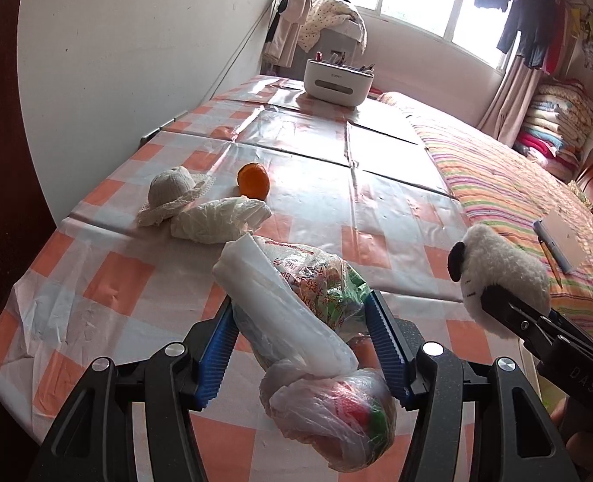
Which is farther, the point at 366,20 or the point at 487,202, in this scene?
the point at 366,20

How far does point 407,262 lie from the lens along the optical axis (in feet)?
0.932

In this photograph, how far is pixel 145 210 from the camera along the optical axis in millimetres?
256

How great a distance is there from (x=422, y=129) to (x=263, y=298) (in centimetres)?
94.2

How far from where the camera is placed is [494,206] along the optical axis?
45.2 cm

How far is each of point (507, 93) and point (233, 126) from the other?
9.595ft

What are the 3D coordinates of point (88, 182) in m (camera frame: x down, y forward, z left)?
(-0.124, 0.448, 0.463)

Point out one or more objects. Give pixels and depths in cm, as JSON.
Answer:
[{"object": "checked table", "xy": [128, 278], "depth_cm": 20.0}, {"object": "white organiser box", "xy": [338, 80], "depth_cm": 65.6}, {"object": "small knitted hat", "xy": [174, 195], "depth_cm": 23.5}, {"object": "crumpled white bag", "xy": [219, 221], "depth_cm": 23.7}]

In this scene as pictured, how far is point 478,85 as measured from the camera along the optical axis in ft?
6.380

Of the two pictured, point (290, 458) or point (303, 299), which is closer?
point (303, 299)

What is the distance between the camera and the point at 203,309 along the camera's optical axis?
0.654 feet

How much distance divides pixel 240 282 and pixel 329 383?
49 mm

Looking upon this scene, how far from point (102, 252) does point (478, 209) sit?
2.019 feet

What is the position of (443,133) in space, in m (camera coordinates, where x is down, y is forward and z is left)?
(-0.393, 0.812, -0.538)

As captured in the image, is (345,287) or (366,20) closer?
(345,287)

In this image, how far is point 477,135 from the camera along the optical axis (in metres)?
1.014

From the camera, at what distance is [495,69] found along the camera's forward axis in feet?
5.763

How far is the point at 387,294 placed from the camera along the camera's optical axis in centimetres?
24.6
